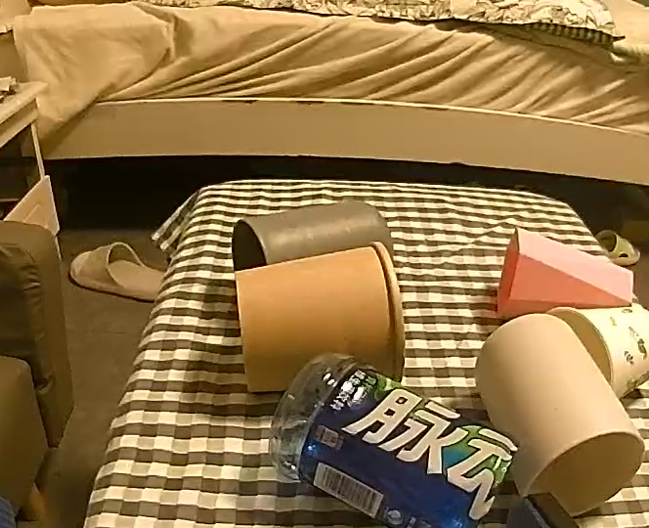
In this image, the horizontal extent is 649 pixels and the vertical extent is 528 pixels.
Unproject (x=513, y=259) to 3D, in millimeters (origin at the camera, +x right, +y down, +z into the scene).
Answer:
(136, -5, 419)

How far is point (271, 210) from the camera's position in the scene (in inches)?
22.38

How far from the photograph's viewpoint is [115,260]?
1363 millimetres

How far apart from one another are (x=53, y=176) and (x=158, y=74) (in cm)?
50.8

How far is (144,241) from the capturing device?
4.919 ft

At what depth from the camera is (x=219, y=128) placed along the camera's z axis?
134.3 centimetres

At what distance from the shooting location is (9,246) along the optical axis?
25.68 inches

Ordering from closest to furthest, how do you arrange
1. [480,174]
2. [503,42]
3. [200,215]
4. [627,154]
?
1. [200,215]
2. [503,42]
3. [627,154]
4. [480,174]

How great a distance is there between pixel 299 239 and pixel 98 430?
2.323ft

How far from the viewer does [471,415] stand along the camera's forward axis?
35.6cm

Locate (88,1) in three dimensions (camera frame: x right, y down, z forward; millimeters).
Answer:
(-616, -730, 1437)

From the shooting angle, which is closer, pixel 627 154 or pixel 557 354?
pixel 557 354

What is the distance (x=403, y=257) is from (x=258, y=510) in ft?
0.897

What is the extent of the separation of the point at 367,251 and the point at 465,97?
110.2 cm

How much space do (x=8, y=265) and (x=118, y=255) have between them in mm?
731

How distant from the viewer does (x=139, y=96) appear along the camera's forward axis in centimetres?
131.3

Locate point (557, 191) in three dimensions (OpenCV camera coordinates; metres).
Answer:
(0.690, -0.224, 1.680)

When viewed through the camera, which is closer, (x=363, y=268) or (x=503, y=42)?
(x=363, y=268)

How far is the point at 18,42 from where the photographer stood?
1236mm

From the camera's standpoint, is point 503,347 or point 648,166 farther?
point 648,166

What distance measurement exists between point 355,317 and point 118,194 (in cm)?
151.8

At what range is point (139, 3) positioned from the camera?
1323mm

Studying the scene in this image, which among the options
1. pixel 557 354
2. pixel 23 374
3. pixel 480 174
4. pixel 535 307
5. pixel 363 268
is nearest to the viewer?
pixel 557 354
